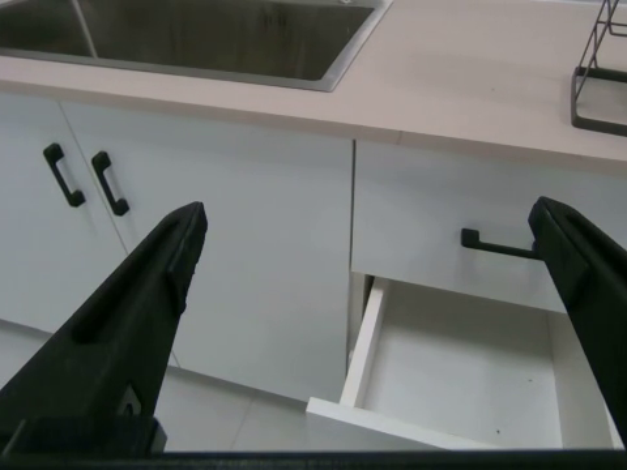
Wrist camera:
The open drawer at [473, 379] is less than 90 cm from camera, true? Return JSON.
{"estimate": true}
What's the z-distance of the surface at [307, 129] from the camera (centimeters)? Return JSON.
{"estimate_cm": 45.4}
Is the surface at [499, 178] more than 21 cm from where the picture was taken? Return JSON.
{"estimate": true}
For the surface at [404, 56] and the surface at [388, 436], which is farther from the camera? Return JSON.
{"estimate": "surface at [404, 56]"}
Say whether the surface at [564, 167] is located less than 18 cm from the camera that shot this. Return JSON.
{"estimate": false}
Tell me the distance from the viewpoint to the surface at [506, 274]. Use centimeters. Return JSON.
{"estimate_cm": 52.0}
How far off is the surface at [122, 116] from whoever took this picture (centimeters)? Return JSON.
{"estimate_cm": 53.4}
